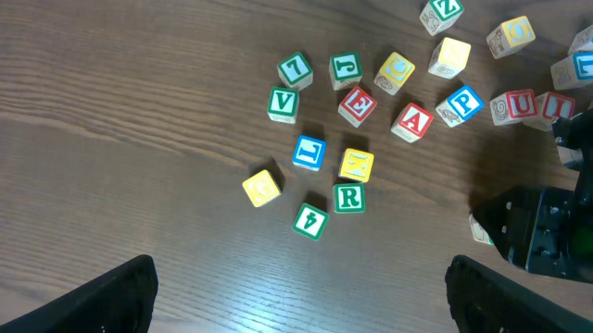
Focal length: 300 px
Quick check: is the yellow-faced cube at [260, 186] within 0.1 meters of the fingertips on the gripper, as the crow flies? no
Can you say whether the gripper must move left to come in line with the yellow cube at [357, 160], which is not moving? no
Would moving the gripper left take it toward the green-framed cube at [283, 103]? yes
